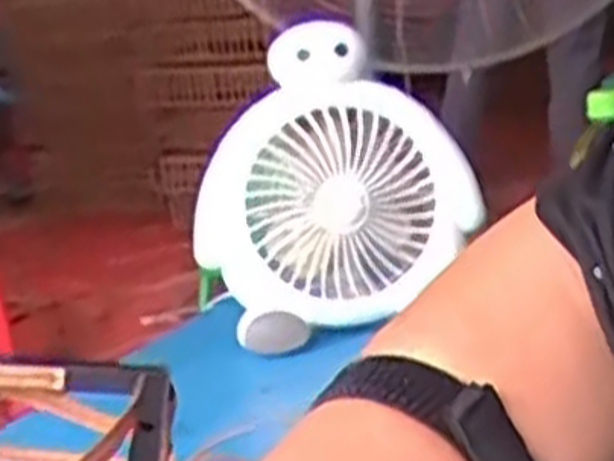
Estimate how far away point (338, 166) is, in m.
1.035
